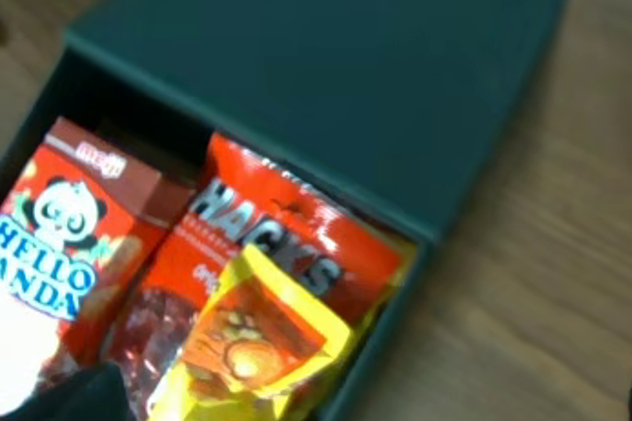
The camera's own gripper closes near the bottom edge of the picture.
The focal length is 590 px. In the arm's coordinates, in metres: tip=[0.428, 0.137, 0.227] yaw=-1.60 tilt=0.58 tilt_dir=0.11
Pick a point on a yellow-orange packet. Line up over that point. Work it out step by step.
Yellow-orange packet: pixel (268, 338)
Spot straight below the gripper: (408, 314)
Gap right in the image ≈ -0.055 m
Gap up in the image ≈ -0.005 m
Image right, in the arm's axes = (cos(yaw), sin(yaw)) = (cos(-1.60), sin(-1.60)) = (-0.029, -1.000)
Image up, in the arm's axes = (-sin(yaw), cos(yaw)) = (1.000, -0.029)
Move = gap right × image right + gap up × image up = -0.055 × (-0.029, -1.000) + (-0.005) × (1.000, -0.029) = (-0.003, 0.055) m
Goal = tip + move = (0.428, 0.137) + (-0.003, 0.055) = (0.425, 0.192) m
Length of the move = √((-0.003)² + 0.055²) = 0.055 m
Lined up to begin with (within 0.02 m)? 0.055 ≥ 0.02, so no
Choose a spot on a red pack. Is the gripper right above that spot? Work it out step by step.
Red pack: pixel (90, 210)
Spot straight below the gripper: (408, 314)
Gap right in the image ≈ -0.141 m
Gap up in the image ≈ 0.049 m
Image right, in the arm's axes = (cos(yaw), sin(yaw)) = (cos(-1.60), sin(-1.60)) = (-0.029, -1.000)
Image up, in the arm's axes = (-sin(yaw), cos(yaw)) = (1.000, -0.029)
Move = gap right × image right + gap up × image up = -0.141 × (-0.029, -1.000) + 0.049 × (1.000, -0.029) = (0.053, 0.140) m
Goal = tip + move = (0.428, 0.137) + (0.053, 0.140) = (0.481, 0.277) m
Length of the move = √(0.053² + 0.140²) = 0.150 m
Lined up (within 0.02 m)? 0.150 ≥ 0.02, so no
